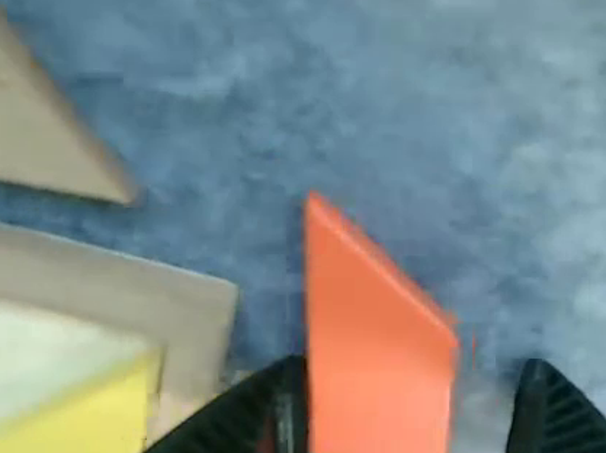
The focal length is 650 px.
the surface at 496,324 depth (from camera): 0.11 m
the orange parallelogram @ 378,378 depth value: 0.11 m
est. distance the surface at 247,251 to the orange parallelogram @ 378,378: 0.03 m
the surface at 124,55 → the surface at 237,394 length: 0.06 m
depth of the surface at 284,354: 0.12 m
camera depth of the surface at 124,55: 0.10 m
